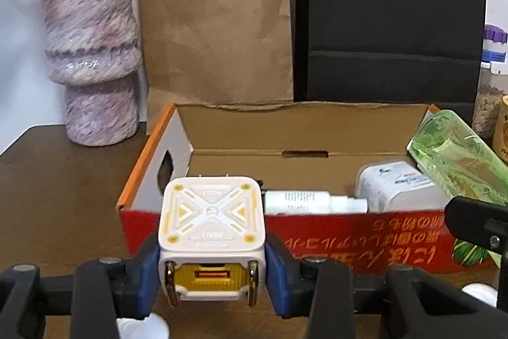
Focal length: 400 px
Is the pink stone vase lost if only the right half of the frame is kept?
yes
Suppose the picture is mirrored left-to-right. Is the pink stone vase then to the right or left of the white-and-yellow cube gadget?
right
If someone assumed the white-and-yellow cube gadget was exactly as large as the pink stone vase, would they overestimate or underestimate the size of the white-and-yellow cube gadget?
overestimate
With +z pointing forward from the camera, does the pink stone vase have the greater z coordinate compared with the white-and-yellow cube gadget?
yes
